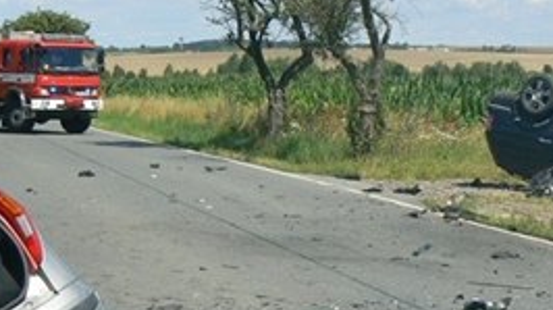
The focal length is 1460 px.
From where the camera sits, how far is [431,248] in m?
14.8

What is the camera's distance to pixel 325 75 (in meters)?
44.5

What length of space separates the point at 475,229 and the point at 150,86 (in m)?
58.1

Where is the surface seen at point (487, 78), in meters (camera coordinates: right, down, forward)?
(6.17, -2.24, 43.32)

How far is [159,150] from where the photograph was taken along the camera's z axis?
3202 cm

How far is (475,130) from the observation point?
3252 centimetres

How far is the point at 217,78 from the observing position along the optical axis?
229 feet

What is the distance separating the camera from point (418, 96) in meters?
38.4

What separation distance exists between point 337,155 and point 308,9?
509 cm

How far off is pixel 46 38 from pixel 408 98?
1100 centimetres

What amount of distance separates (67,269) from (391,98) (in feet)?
106

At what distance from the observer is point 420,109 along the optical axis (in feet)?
115

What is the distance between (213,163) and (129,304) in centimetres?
1650

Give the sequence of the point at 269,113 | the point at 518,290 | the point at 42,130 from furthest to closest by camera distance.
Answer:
the point at 42,130, the point at 269,113, the point at 518,290

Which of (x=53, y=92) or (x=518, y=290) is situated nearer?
(x=518, y=290)

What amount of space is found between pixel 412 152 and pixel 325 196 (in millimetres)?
7602

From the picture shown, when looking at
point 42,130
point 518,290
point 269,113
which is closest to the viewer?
point 518,290

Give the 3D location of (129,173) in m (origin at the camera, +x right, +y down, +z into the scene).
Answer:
(-2.44, 0.31, 24.20)

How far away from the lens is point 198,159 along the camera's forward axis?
28.9 meters

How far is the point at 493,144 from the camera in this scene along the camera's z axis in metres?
21.3

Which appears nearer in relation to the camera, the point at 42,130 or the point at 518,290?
the point at 518,290

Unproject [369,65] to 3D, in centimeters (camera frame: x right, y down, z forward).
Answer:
(181, -175, 2894)
